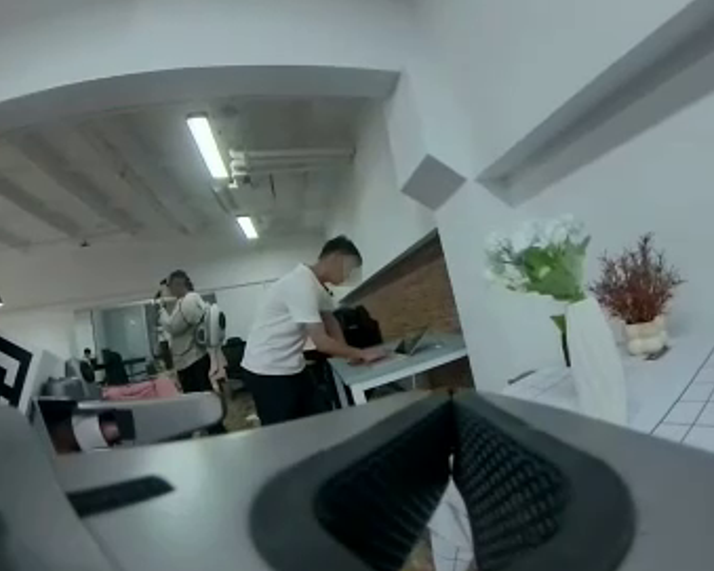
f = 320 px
The small pot at (647, 342) is how far from the camera, in mm? approximately 509 mm
I'm trying to tell which is farther from the camera, the spot at (651, 140) or the spot at (533, 87). the spot at (533, 87)
Does the spot at (298, 376) or the spot at (651, 156) sit farther from the camera? the spot at (298, 376)
How far away does the spot at (428, 355) sit from the point where this was shot, in mm? approximately 1702 mm
Estimate the camera's range to the spot at (249, 146). Answer in mm. approximately 3703 mm
